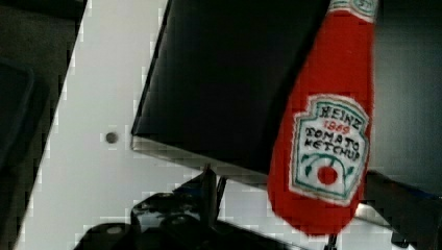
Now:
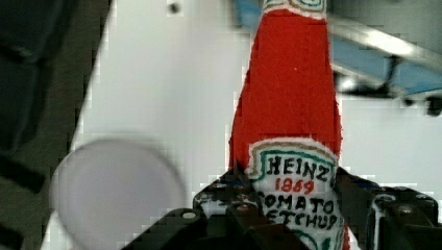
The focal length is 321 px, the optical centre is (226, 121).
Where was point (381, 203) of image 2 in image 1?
on the gripper
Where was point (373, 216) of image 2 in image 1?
on the gripper
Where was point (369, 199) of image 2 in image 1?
on the gripper
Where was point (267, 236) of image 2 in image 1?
on the gripper
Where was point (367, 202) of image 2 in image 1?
on the gripper
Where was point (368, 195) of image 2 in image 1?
on the gripper
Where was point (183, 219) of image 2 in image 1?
on the gripper
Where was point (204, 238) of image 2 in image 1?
on the gripper
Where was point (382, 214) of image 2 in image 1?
on the gripper
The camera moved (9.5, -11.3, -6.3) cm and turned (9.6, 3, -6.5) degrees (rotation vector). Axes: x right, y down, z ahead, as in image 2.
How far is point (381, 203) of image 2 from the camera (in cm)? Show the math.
Match in image 1: it moves with the camera, so can't triangulate
Depth by eye: about 12.0 cm
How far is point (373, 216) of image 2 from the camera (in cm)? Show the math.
Match in image 1: it moves with the camera, so can't triangulate
Depth by eye: about 12.2 cm
